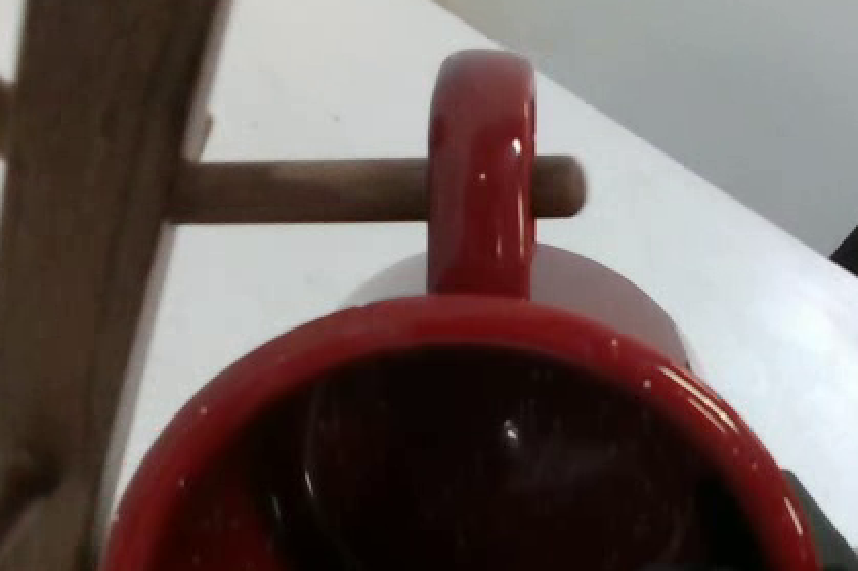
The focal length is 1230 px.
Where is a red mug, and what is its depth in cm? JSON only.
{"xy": [418, 469], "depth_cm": 22.5}
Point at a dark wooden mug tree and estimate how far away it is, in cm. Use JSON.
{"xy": [99, 123], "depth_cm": 16.2}
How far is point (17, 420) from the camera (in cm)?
21.1
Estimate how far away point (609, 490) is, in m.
0.223
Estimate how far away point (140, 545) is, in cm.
15.9
